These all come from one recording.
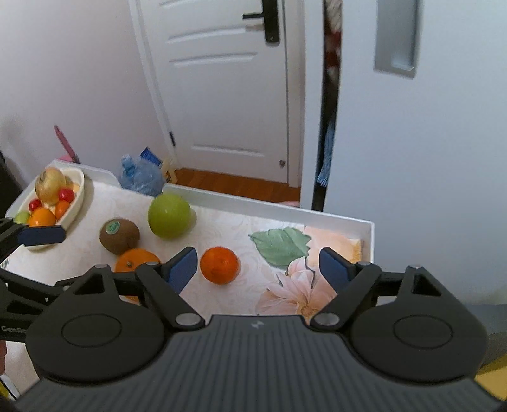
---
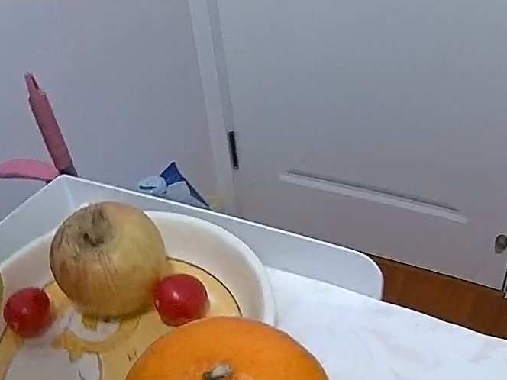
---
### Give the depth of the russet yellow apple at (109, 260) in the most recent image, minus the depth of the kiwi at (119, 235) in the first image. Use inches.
3.3 inches

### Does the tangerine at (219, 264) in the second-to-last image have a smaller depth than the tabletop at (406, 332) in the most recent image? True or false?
True

